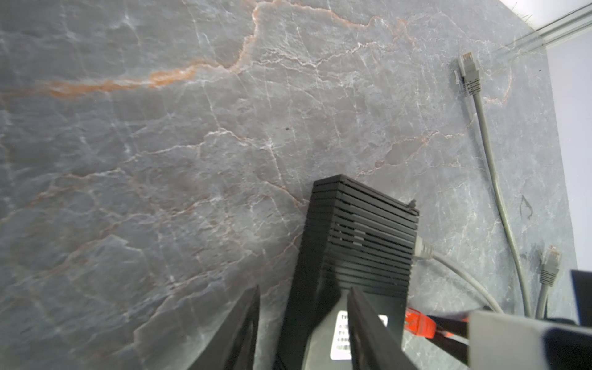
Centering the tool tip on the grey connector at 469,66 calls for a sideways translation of 18.9 cm right.
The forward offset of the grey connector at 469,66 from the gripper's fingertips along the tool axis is 19.3 cm.
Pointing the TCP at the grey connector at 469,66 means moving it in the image up.
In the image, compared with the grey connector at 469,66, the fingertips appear lower.
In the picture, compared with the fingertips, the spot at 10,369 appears lower.
